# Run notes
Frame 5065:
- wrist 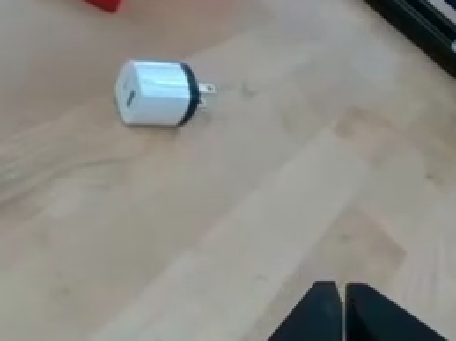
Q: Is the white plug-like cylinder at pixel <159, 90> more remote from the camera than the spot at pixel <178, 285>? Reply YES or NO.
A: YES.
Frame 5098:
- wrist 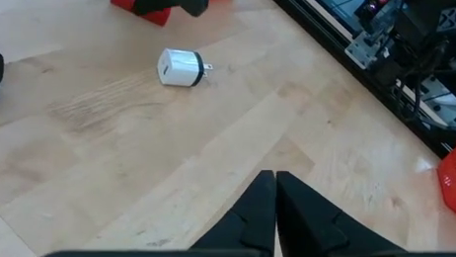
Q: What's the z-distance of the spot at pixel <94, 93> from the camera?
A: 10.4 in.
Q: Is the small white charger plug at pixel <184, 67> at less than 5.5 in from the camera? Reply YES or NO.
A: NO.
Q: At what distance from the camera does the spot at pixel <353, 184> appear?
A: 14.4 in.
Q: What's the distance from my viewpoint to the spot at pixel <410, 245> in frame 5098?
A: 13.9 in.
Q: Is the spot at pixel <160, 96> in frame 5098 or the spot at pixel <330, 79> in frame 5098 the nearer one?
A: The spot at pixel <160, 96> in frame 5098.
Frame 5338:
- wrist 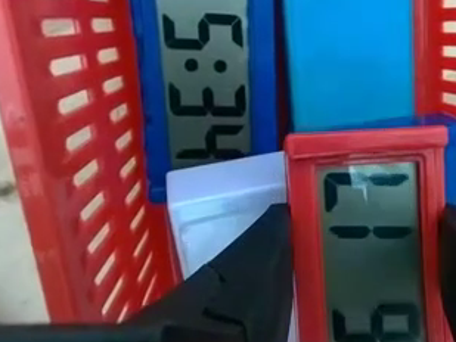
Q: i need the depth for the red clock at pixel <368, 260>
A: 3.6 in.
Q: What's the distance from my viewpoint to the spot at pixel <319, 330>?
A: 3.8 in.
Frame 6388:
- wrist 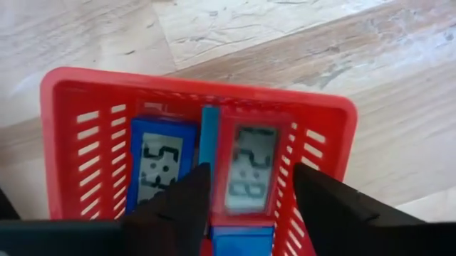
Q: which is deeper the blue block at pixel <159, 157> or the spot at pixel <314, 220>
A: The blue block at pixel <159, 157>.
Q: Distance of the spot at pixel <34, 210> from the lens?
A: 6.1 in.
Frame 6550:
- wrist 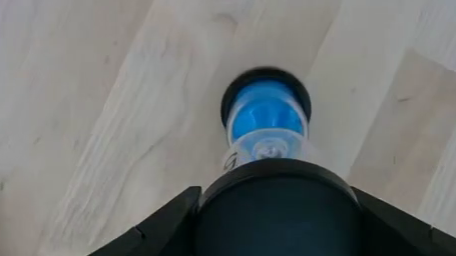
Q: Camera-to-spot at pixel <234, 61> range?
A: 6.8 in.
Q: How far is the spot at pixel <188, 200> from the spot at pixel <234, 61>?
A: 3.9 in.
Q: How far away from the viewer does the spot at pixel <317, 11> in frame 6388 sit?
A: 5.2 in.
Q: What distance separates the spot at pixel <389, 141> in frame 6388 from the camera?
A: 6.1 in.
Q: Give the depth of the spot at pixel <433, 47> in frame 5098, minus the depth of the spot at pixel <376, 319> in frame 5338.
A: 15.9 in.
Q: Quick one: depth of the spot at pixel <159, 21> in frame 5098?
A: 14.2 in.
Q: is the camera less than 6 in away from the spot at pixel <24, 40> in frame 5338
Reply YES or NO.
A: YES.
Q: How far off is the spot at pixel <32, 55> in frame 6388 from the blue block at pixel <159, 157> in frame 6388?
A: 3.7 in.
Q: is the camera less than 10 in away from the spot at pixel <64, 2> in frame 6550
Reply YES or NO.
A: YES.
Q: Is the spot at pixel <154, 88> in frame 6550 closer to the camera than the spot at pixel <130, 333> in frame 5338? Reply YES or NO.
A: NO.
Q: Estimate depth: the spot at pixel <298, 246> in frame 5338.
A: 3.8 in.
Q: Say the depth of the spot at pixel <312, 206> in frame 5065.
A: 13.2 in.
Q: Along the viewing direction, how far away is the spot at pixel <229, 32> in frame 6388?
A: 5.2 in.
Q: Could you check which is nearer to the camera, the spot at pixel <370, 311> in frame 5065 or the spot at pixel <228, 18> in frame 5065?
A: The spot at pixel <370, 311> in frame 5065.
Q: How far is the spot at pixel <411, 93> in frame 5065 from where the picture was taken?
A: 19.3 in.
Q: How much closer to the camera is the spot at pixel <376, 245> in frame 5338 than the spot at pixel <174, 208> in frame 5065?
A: 7.7 in.
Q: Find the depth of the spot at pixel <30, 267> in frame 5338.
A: 6.2 in.
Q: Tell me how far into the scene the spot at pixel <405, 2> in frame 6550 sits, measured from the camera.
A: 6.9 in.
